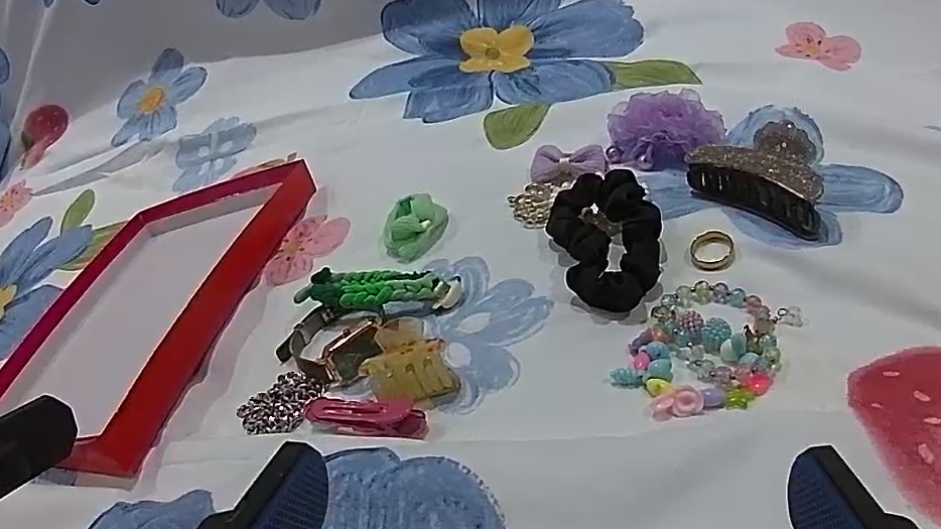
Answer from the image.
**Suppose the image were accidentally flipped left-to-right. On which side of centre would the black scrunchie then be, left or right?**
left

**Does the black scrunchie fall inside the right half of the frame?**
yes

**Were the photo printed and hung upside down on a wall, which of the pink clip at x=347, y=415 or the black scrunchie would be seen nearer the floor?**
the black scrunchie

